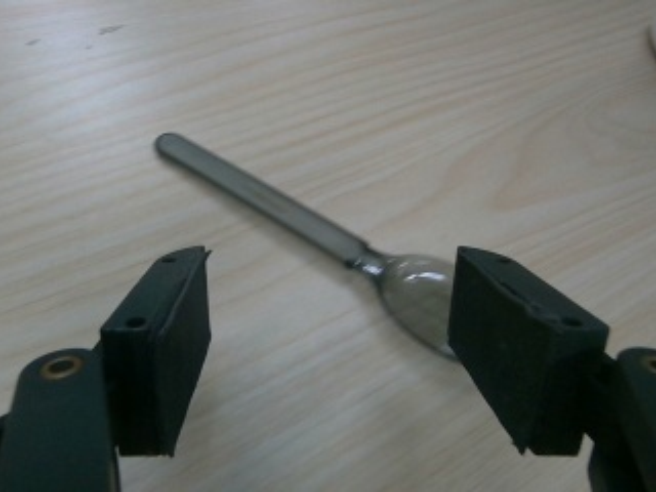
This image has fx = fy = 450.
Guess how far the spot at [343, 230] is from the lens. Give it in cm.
14.8 cm.
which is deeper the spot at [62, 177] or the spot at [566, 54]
The spot at [566, 54].
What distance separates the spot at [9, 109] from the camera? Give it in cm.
15.5 cm.
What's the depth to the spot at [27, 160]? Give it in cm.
14.6 cm.
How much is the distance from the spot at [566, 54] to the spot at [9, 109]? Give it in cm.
26.1 cm.
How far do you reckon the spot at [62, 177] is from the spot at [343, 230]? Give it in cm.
9.7 cm.
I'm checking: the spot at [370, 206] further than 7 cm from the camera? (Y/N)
Y.
